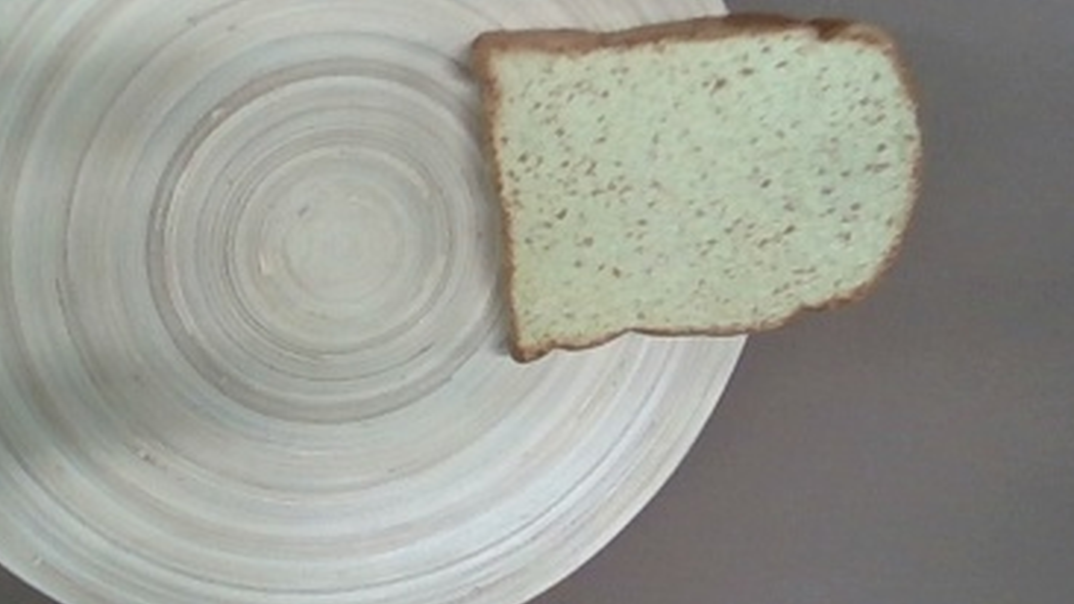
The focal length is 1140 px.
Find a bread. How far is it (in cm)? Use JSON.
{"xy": [702, 174], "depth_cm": 37.8}
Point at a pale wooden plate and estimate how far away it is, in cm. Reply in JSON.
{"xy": [206, 250], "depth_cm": 38.5}
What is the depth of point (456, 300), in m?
0.416
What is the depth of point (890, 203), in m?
0.382
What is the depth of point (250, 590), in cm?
41.3
